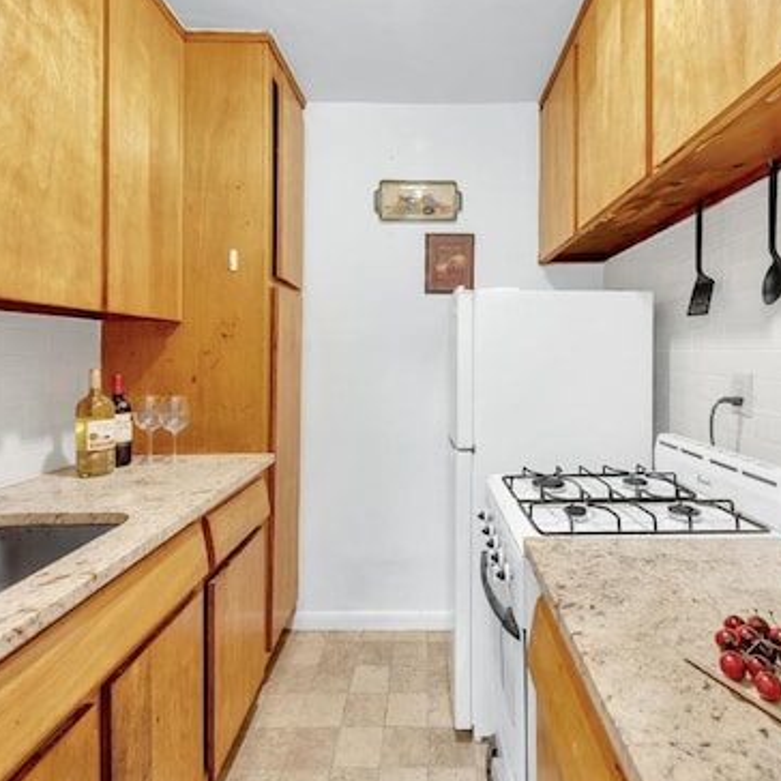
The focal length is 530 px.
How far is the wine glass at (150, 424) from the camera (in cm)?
175.4
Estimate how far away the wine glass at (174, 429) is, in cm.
179.2
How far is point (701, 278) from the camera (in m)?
1.68
